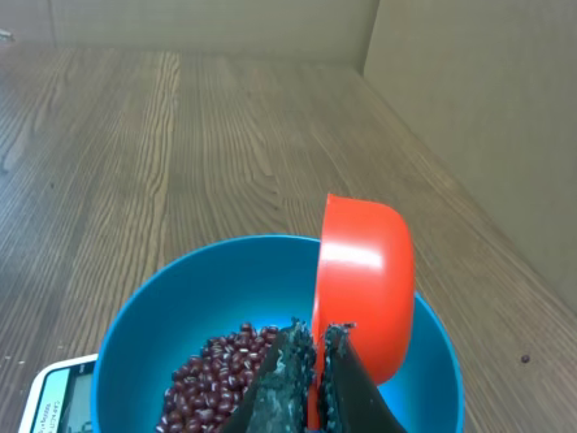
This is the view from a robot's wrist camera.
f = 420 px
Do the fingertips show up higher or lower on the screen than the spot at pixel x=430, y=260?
Lower
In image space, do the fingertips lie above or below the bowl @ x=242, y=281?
Below
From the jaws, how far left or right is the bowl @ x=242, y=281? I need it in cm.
Left by 5.3 centimetres
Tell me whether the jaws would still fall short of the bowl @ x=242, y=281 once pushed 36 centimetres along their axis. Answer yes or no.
No
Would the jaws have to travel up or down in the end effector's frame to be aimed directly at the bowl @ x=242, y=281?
Down
